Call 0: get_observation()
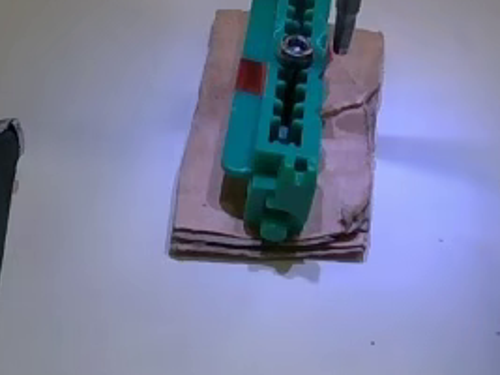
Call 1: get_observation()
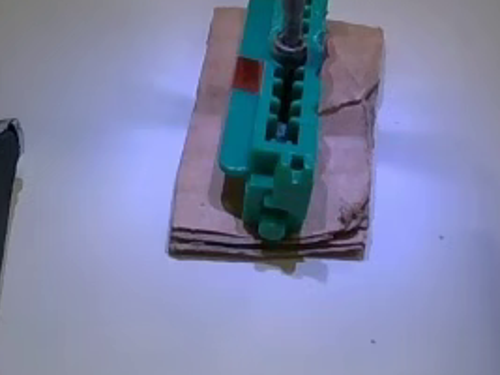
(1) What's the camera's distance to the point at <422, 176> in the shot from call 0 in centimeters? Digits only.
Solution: 11.1
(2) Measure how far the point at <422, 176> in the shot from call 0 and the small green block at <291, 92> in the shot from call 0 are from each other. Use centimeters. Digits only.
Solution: 2.6
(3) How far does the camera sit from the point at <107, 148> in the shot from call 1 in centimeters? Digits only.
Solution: 11.1
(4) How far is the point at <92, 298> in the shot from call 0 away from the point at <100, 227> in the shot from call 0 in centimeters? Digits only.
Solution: 1.1
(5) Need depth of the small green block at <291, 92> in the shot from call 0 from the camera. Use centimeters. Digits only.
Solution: 9.8
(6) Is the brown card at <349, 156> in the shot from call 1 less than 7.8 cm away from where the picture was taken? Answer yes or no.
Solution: No.
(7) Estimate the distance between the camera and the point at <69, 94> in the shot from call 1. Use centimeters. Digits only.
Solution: 11.7
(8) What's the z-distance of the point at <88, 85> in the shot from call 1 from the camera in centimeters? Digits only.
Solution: 11.9
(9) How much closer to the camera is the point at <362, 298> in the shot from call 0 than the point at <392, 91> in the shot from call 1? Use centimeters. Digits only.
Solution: 2.2
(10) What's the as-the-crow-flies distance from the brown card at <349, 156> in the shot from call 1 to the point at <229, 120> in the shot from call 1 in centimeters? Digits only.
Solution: 2.3
